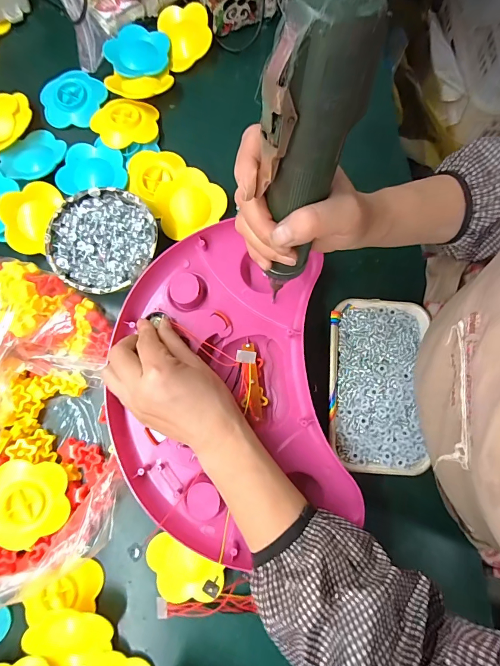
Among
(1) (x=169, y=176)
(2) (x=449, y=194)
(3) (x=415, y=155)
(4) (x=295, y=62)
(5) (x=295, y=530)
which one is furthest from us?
(3) (x=415, y=155)

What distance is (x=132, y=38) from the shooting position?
0.46m

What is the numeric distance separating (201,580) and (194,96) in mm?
555

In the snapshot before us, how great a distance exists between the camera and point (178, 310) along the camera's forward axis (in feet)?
1.25

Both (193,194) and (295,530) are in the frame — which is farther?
(193,194)

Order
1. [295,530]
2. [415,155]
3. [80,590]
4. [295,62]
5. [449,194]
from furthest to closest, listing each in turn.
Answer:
[415,155] → [80,590] → [449,194] → [295,530] → [295,62]

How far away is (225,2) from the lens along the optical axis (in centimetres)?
43.2

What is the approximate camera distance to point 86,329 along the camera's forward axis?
37.7 cm

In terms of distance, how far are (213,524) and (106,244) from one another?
0.31 metres

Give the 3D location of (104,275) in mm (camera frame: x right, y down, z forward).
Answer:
(-155, -61, 384)

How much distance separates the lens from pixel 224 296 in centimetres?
38.2

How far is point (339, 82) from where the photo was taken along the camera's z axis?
0.16 meters

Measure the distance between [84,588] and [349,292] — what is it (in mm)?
412

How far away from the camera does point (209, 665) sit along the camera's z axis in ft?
1.19

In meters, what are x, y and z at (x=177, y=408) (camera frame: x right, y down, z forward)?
(-0.060, 0.062, 0.299)

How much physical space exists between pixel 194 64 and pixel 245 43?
7.2 centimetres

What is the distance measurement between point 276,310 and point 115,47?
397 mm

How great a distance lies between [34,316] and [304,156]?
30.6 cm

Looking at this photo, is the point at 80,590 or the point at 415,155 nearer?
the point at 80,590

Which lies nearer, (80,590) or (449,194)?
(449,194)

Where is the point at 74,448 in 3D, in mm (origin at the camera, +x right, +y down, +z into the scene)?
(-182, 120, 376)

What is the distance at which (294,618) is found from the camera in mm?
244

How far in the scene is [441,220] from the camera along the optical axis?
0.31 metres
